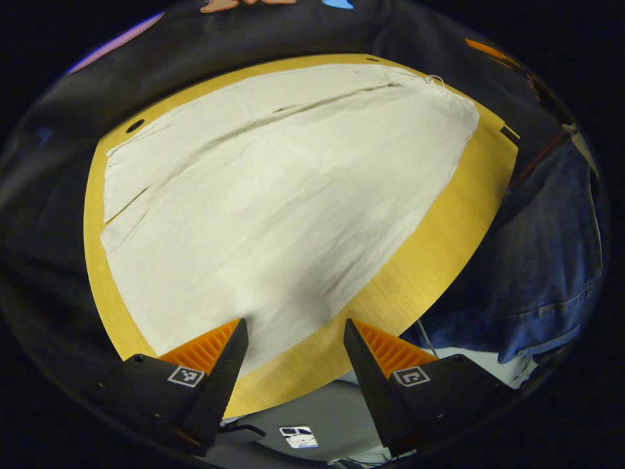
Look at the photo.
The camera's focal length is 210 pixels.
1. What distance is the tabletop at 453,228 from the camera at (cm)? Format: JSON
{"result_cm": 19.4}
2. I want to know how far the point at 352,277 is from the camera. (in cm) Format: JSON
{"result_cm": 17.4}
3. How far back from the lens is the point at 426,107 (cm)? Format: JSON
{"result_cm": 28.9}
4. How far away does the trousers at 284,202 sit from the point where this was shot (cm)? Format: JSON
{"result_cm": 19.8}
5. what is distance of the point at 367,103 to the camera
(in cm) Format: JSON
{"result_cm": 26.7}
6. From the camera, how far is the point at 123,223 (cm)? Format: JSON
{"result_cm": 18.5}
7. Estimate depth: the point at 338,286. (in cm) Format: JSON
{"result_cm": 17.1}
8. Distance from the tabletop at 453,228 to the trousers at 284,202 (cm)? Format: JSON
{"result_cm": 18.7}
